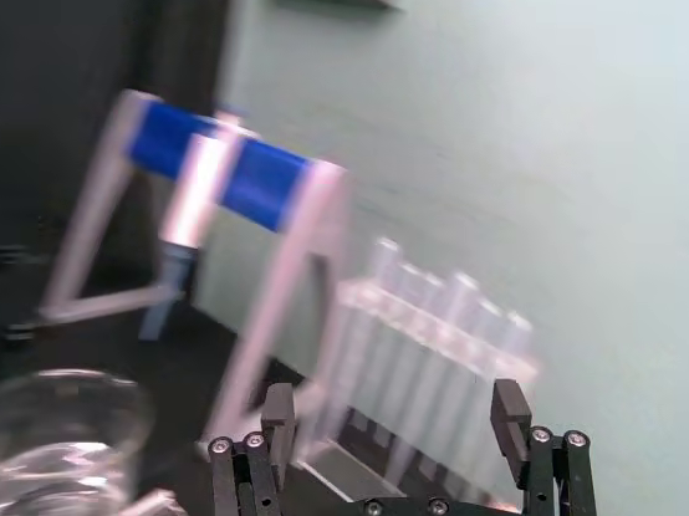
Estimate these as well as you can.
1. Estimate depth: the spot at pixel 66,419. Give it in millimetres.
332
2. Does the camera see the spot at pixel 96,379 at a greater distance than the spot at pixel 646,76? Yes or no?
no
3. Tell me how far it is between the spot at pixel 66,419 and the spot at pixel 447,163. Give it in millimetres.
608
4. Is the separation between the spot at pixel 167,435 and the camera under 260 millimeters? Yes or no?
no
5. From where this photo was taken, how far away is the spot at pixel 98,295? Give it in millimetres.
655
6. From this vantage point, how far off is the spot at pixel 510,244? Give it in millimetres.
722
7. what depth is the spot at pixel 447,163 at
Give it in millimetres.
761
